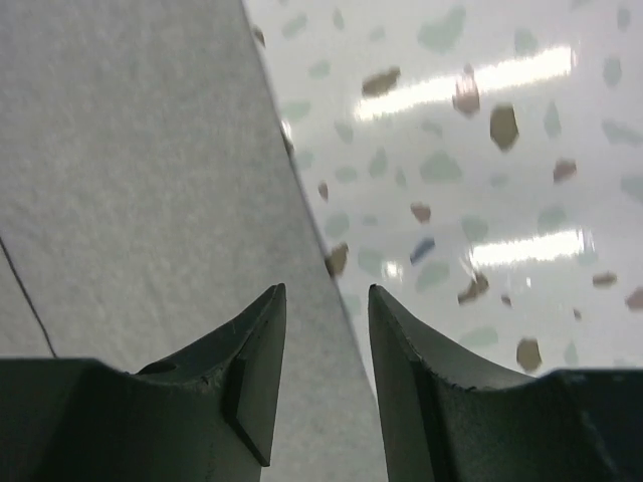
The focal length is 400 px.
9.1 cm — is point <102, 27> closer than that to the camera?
No.
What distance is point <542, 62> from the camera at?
17.0 cm, roughly.
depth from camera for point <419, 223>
That's 20.1 cm.
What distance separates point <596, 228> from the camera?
Roughly 18.4 cm.
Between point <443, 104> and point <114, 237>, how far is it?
Just about 20.6 cm.
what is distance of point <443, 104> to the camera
It's roughly 18.3 cm from the lens.
